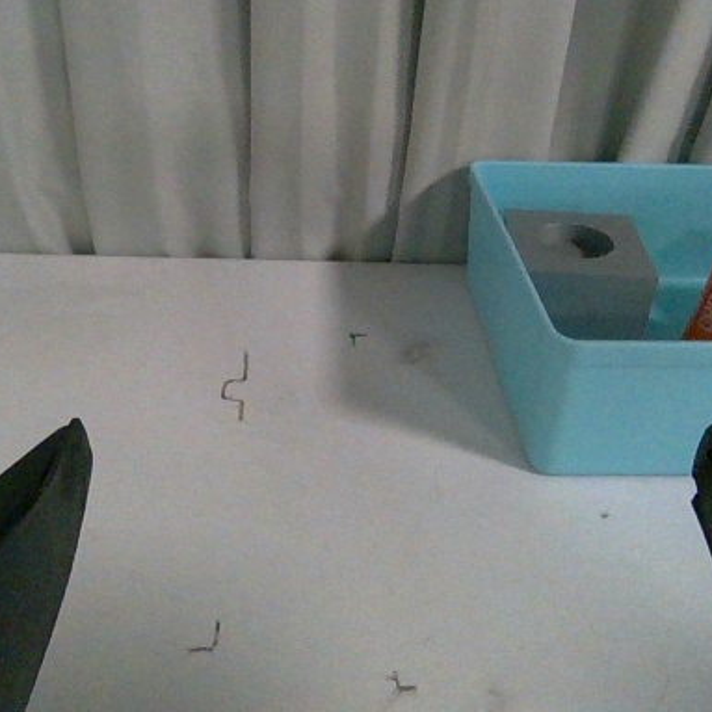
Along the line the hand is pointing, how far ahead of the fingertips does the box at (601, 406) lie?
about 23 cm

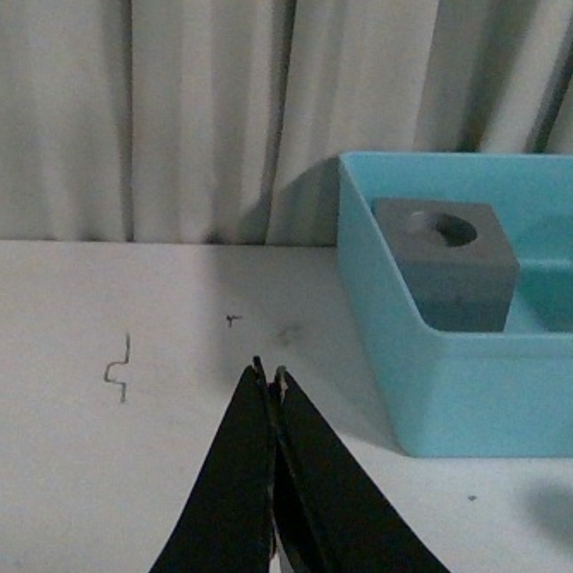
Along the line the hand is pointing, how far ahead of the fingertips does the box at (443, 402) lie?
about 21 cm

